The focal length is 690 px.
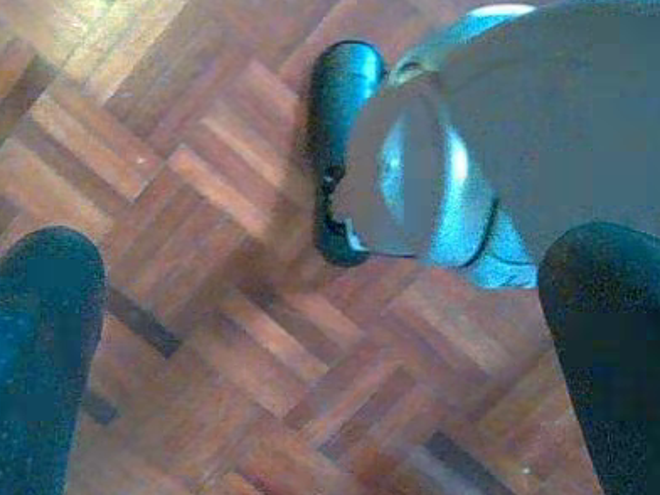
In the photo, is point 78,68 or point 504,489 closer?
point 78,68

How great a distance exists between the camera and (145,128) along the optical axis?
60.7 centimetres

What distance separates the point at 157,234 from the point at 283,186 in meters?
0.127

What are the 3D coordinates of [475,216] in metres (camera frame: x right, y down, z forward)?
(0.051, -0.011, 0.247)

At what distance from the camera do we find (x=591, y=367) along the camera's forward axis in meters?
0.091

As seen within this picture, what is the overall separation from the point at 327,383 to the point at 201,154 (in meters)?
0.256

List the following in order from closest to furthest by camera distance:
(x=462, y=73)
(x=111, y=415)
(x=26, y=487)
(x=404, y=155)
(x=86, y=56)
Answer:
1. (x=26, y=487)
2. (x=462, y=73)
3. (x=404, y=155)
4. (x=86, y=56)
5. (x=111, y=415)

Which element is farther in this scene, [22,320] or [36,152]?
[36,152]

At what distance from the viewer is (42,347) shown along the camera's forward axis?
70mm

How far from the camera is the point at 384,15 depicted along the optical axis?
23.48 inches

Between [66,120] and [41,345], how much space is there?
0.584 meters

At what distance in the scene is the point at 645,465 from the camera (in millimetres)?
79

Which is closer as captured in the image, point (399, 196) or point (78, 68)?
point (399, 196)

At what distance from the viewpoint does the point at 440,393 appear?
2.266 feet

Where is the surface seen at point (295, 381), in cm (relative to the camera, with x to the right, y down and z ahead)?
(-3.5, 13.3, 67.8)

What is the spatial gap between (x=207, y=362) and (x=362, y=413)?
0.163 m

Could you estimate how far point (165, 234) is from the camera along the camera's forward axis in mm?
631

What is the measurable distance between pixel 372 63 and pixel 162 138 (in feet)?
0.656

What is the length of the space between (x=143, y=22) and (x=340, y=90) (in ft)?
0.603

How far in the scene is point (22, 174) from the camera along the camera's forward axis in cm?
60.9

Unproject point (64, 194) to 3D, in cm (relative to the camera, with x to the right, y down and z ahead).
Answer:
(-24.7, -4.9, 61.5)

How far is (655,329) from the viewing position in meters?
0.077

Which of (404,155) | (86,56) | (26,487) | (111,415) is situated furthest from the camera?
(111,415)
